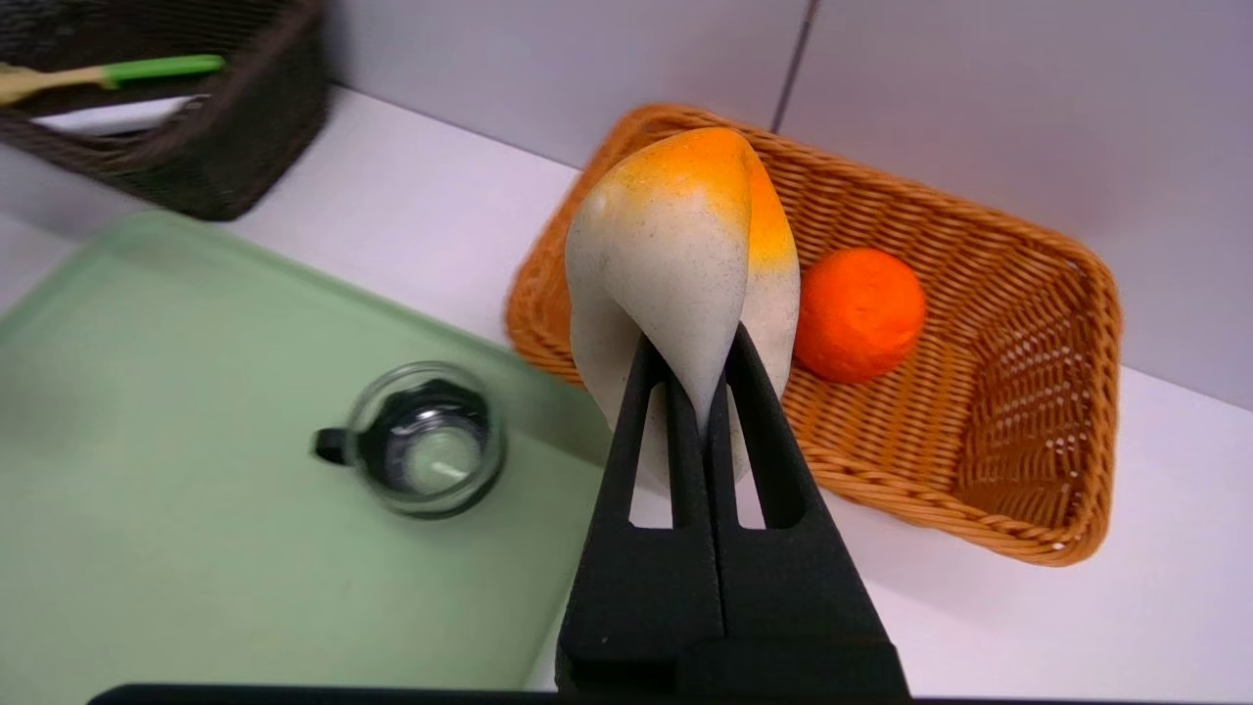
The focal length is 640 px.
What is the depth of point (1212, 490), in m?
0.39
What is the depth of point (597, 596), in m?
0.07
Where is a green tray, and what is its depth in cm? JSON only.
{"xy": [196, 549], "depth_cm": 33.1}
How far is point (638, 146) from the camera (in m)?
0.38
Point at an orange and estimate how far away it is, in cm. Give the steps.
Pixel: (857, 314)
Edges: (853, 383), (870, 248)
Size in pixels = √((870 − 853)² + (383 − 248)²) = 136 px
Actual size ≈ 7.5 cm
Depth = focal length × actual size / size in pixels = 640 × 7.5 / 136 = 35.3 cm
